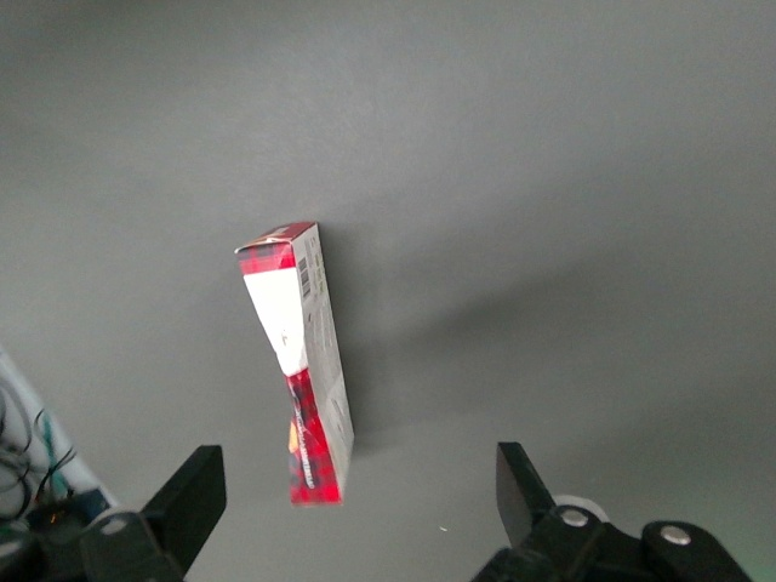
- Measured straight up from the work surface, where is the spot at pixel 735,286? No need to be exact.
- 0 centimeters
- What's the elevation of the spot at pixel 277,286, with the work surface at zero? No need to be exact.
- 10 centimeters
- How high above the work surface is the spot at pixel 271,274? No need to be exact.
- 10 centimeters
